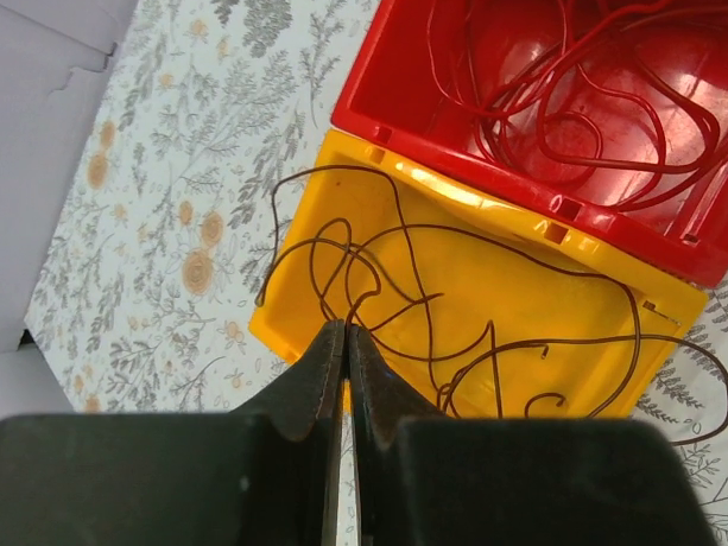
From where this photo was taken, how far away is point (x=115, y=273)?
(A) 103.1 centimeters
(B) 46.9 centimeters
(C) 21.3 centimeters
B
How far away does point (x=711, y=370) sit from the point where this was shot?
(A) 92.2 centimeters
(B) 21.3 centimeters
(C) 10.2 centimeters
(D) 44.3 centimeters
B
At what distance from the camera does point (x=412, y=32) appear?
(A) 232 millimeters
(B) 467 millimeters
A
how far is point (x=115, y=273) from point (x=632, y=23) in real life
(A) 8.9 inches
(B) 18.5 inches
B
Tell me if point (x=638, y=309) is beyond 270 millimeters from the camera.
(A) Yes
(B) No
B
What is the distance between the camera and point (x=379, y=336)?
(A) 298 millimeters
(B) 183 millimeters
A
